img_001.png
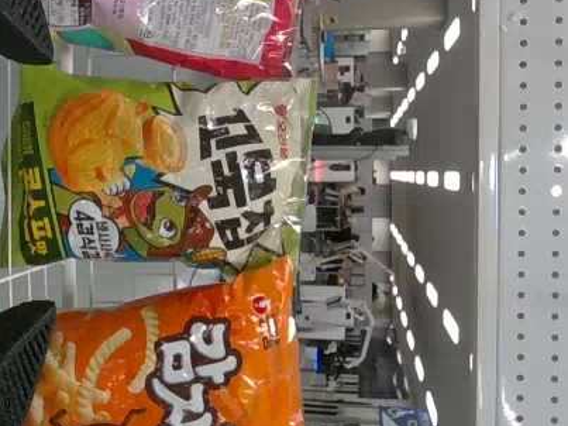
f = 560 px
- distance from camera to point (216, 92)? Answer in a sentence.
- Point (216, 92) appears at a camera distance of 42.1 cm.
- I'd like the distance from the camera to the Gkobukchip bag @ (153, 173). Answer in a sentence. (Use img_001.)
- Judging by eye, the Gkobukchip bag @ (153, 173) is 40.3 cm from the camera.
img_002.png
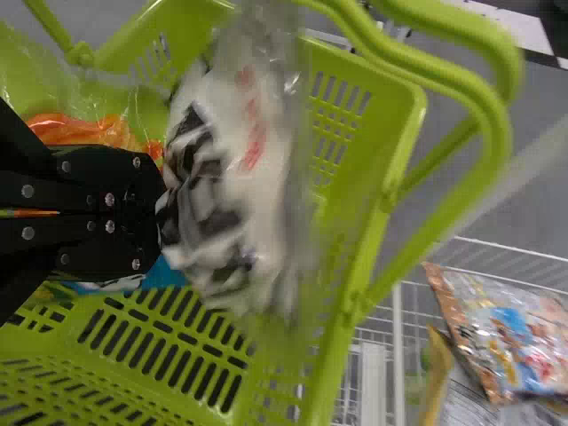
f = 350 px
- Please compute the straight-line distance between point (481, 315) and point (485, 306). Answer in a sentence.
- Point (485, 306) lies at a distance from point (481, 315) of about 1.5 cm.
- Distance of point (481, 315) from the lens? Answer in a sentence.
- Point (481, 315) appears at a camera distance of 35.2 cm.
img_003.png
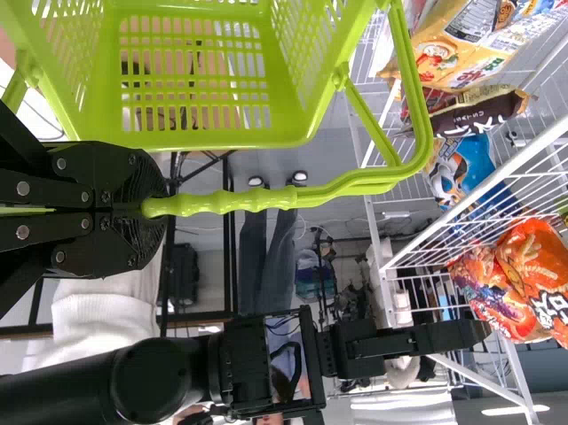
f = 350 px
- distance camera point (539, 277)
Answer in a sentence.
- Seen from the camera, point (539, 277) lies at a depth of 54.3 cm.
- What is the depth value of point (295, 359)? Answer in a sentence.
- The camera is separated from point (295, 359) by 35.8 cm.
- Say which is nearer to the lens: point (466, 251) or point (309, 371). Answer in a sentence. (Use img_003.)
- Of point (466, 251) and point (309, 371), nearest the camera position is point (309, 371).
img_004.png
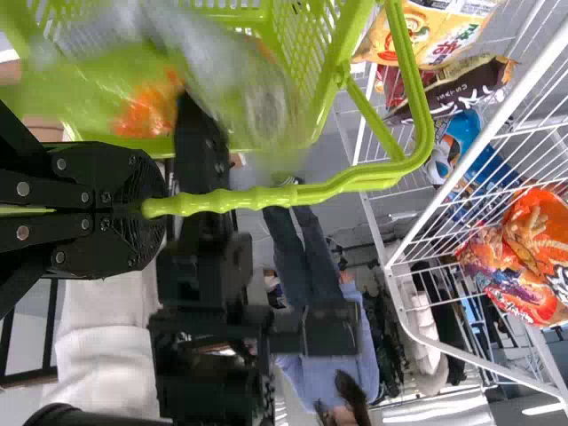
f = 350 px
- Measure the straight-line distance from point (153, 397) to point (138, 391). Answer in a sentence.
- The distance of point (153, 397) from point (138, 391) is about 5.1 cm.
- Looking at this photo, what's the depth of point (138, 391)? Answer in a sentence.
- Along the camera's viewing axis, point (138, 391) is 99.3 cm out.
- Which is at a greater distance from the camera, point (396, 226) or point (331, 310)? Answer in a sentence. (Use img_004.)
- Out of point (396, 226) and point (331, 310), the one further from the camera is point (396, 226).
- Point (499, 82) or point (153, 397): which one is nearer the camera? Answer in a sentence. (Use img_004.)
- Looking at point (499, 82) and point (153, 397), the camera sits closer to point (499, 82).
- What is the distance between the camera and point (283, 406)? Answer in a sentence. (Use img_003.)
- The camera is separated from point (283, 406) by 34.3 cm.
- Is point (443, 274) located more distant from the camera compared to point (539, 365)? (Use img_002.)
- Yes
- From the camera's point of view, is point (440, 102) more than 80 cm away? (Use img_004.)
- No
